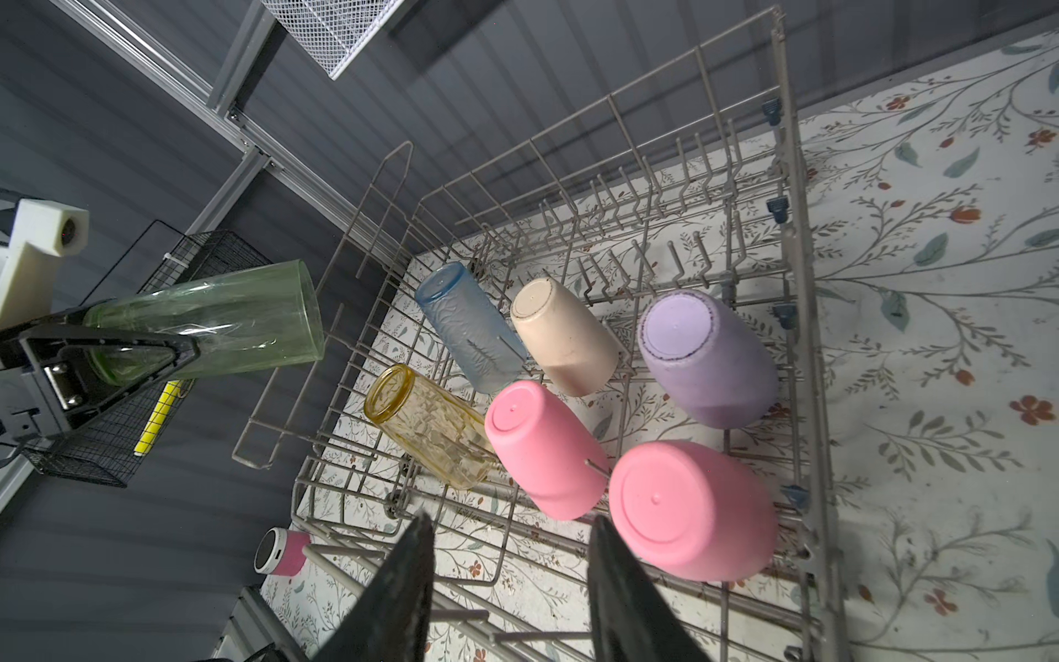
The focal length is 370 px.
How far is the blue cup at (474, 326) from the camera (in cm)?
41.0
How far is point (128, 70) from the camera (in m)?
0.65
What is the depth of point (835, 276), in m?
0.33
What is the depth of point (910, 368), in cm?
27.1
